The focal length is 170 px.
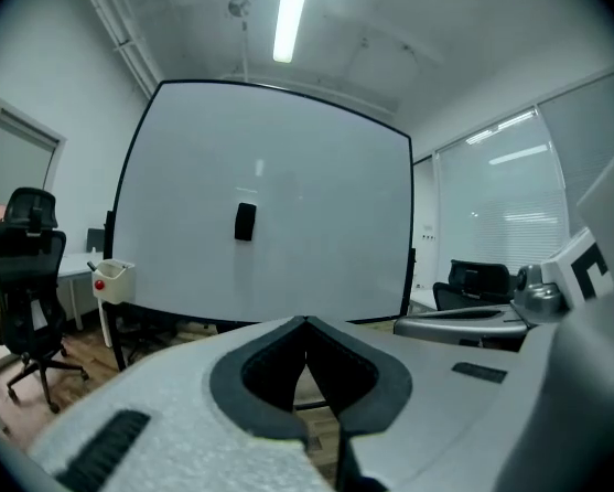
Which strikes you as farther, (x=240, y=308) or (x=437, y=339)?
(x=240, y=308)

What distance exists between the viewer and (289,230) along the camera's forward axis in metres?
0.531

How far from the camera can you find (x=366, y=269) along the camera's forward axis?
615mm

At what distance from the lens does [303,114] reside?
52.9cm

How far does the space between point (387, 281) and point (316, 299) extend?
310 mm

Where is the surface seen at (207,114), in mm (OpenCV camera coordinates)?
(-354, -467, 437)

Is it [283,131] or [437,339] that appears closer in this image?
[437,339]

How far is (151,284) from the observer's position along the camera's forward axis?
0.417 metres

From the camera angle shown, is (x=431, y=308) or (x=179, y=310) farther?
(x=431, y=308)

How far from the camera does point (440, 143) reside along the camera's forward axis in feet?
5.127

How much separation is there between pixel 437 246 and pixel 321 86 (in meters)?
2.865

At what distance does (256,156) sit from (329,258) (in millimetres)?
427

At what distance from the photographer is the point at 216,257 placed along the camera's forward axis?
47.4cm

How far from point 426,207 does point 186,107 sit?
8.364 ft

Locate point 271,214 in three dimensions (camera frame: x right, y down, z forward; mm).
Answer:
(-112, -100, 515)

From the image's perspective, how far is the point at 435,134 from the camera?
5.256 feet

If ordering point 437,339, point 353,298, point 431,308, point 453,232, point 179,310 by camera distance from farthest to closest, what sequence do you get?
point 453,232
point 431,308
point 353,298
point 179,310
point 437,339

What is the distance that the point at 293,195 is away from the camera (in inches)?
20.92

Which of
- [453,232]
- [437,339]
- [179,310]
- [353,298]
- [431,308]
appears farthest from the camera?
[453,232]

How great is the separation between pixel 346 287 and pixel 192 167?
674 mm

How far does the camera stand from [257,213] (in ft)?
1.649

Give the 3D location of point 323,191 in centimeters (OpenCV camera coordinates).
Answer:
(5.8, -19.0, 55.8)

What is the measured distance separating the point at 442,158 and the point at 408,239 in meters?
1.811
